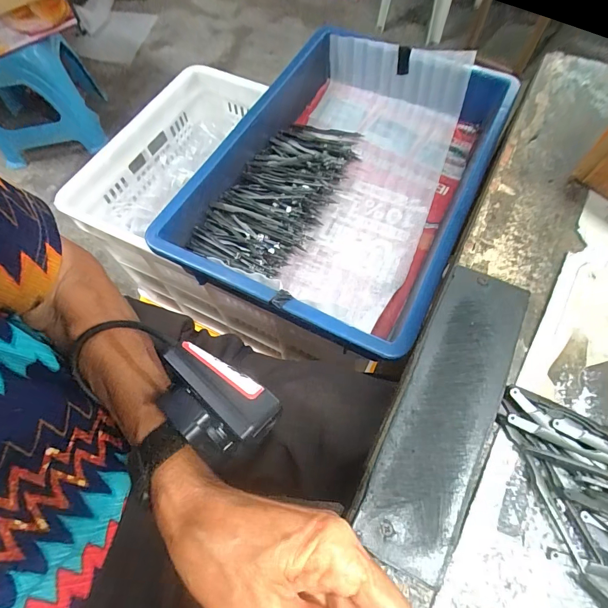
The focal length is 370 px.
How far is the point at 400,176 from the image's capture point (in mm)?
488

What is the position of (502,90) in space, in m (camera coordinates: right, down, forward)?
(0.247, -0.267, 0.457)

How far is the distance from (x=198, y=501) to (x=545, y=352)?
258mm

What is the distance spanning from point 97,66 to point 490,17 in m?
1.374

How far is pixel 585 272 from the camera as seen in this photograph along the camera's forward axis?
0.988 feet

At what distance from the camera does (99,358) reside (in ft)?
0.746

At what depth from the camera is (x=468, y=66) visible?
1.522ft

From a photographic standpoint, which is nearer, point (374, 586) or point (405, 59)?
point (374, 586)

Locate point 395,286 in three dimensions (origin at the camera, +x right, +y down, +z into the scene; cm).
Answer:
(10.5, -2.0, 41.7)

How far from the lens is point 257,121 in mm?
450

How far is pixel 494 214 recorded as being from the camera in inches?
12.93

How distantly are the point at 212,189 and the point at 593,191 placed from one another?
1.267ft

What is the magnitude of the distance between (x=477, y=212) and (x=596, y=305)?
0.394ft

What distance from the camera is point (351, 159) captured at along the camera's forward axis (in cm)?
49.2

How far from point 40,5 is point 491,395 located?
126.4 centimetres

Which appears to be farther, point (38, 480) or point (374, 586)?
point (38, 480)

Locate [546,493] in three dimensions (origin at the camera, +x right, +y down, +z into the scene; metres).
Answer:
(0.154, 0.120, 0.232)

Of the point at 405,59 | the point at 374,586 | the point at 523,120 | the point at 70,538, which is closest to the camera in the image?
the point at 374,586

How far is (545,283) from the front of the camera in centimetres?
30.0

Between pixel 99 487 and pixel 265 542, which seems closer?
pixel 265 542

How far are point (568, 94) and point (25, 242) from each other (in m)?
0.519

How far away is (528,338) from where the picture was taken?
0.280m

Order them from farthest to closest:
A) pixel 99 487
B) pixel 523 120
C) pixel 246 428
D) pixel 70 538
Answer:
pixel 523 120
pixel 99 487
pixel 70 538
pixel 246 428
